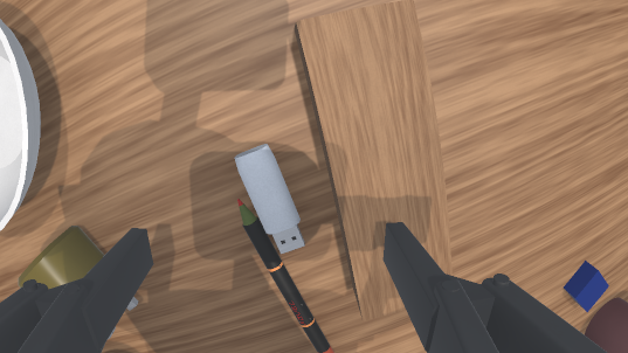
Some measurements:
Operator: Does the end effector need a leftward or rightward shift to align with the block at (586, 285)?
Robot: Right for the block at (586, 285).
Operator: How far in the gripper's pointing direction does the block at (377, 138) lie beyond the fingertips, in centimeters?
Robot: About 1.4 cm, forward only.
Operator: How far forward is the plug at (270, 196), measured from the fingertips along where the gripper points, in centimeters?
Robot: About 3.2 cm along the axis.
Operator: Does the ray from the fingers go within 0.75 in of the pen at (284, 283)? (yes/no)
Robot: No.
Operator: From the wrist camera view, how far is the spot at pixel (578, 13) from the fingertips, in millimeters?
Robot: Approximately 199 mm.
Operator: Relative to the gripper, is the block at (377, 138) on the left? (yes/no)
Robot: No.
